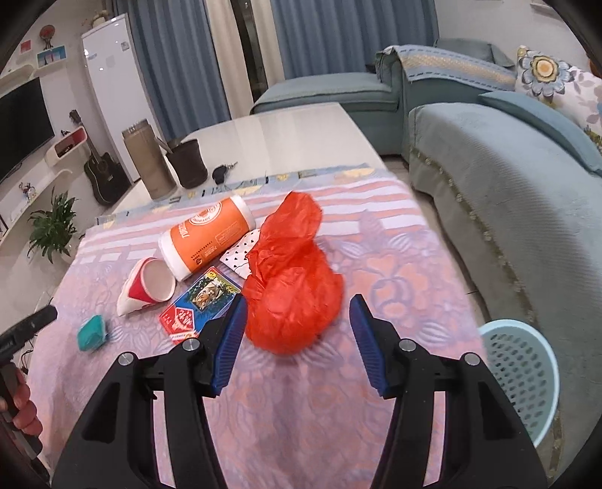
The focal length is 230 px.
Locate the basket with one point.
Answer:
(521, 372)

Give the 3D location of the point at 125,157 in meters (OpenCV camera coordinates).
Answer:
(-1.583, -0.790, 1.547)

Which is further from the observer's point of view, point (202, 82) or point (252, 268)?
point (202, 82)

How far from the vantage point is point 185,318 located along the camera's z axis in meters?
0.198

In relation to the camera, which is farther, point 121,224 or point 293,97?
point 293,97

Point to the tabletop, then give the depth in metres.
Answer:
[395,271], 0.215 metres

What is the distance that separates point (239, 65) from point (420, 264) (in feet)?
7.228

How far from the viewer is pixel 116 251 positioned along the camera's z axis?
33.8 centimetres

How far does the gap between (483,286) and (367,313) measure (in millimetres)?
619

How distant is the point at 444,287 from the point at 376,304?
0.071 metres

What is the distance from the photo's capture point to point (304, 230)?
7.09 inches

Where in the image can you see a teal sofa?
[500, 177]

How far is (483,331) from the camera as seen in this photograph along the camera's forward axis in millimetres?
264

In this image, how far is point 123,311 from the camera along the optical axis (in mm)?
215

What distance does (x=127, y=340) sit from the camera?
20.2 cm

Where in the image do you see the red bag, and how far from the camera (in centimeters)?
(294, 286), 16.9 centimeters

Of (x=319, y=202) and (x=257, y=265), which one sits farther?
(x=319, y=202)

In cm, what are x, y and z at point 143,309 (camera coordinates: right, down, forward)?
(-19.8, 8.1, 23.5)

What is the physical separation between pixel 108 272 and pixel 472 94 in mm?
1316

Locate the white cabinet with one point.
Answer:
[107,90]

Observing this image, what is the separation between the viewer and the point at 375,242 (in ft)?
0.806

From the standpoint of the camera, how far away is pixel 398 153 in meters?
1.118
